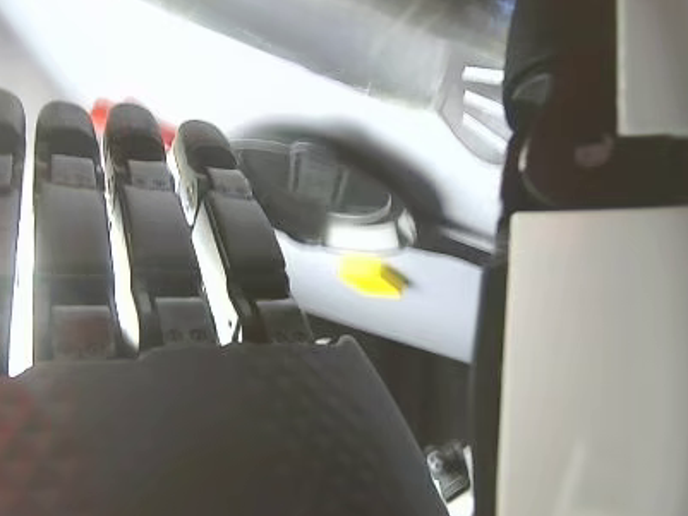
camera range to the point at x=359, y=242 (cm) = 39.5
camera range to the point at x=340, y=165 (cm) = 32.7
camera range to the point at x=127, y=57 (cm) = 33.7
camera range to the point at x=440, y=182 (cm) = 33.8
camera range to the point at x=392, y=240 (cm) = 37.8
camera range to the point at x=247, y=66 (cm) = 30.1
